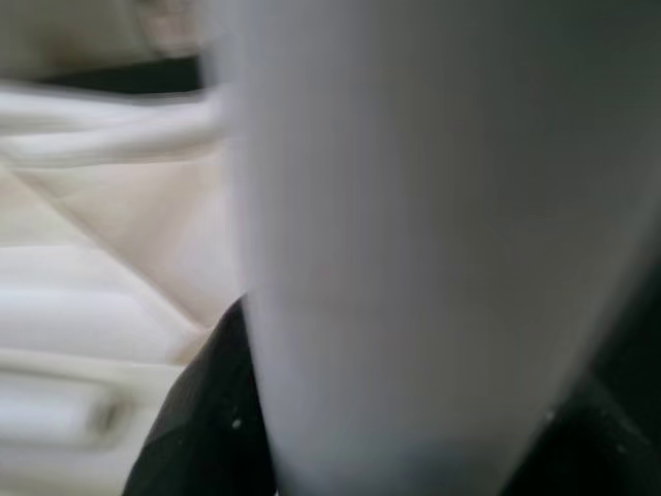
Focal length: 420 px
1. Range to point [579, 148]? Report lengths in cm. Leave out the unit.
4.6
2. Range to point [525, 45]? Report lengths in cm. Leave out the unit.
4.2
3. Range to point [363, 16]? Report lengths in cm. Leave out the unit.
4.2
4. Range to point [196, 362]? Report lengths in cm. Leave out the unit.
6.3
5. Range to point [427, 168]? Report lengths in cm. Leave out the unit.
4.8
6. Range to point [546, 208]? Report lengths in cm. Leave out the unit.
4.9
